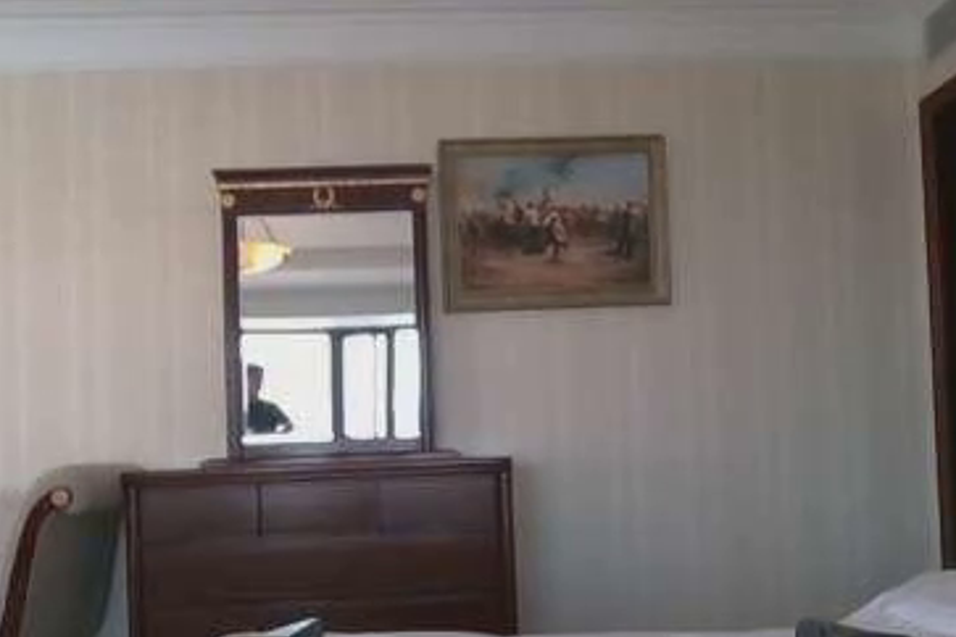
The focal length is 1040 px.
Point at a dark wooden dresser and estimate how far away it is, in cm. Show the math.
Pixel: (380, 540)
Edge pixels: (129, 570), (511, 534)
Apparent size = √((511 - 129)² + (570 - 534)²) = 384 px
Real size ≈ 112.6 cm
Depth = focal length × real size / apparent size = 1040 × 112.6 / 384 = 305.0 cm
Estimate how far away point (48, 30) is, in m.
3.524
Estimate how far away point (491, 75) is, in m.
3.636
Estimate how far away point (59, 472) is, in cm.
281.6
